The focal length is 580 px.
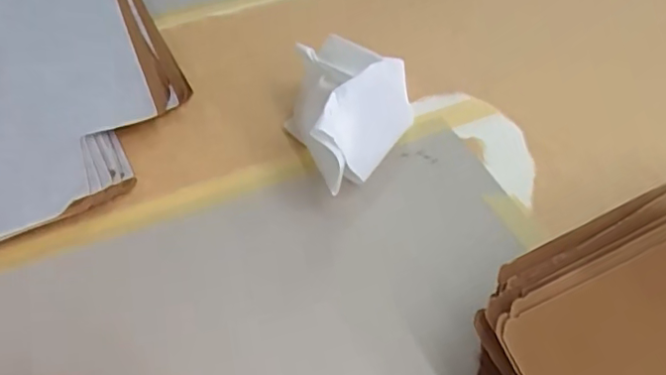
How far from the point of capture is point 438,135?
0.35 meters

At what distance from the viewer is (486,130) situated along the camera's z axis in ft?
1.16

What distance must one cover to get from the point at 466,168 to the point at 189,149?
16.4cm

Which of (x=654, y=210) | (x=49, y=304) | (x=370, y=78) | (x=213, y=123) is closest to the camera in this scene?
(x=654, y=210)

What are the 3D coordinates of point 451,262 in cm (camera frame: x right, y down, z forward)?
(6.4, 4.1, 31.3)

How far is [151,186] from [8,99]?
10.6cm

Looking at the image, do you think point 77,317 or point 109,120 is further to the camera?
point 109,120

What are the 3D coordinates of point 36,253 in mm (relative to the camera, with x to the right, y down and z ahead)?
(-151, 34, 294)

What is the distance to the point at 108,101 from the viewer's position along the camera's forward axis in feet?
1.11

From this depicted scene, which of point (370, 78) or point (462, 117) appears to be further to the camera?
point (462, 117)

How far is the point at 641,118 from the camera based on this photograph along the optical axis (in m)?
0.68

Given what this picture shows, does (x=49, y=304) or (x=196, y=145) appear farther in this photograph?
(x=196, y=145)

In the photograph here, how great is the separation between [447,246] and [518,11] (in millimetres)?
334

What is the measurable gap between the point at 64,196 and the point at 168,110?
0.271 feet

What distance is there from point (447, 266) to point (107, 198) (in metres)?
0.19

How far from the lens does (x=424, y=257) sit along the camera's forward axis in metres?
0.31

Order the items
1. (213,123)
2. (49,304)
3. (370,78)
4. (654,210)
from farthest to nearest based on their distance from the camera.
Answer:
(213,123) → (370,78) → (49,304) → (654,210)

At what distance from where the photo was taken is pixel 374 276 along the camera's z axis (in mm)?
299

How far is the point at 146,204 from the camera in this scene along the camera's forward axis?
31.3 cm

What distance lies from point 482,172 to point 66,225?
231 mm

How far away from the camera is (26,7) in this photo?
1.340 feet

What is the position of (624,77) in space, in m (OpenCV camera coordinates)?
(0.335, -0.126, 0.662)

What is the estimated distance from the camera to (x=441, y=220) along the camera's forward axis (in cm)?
32.4
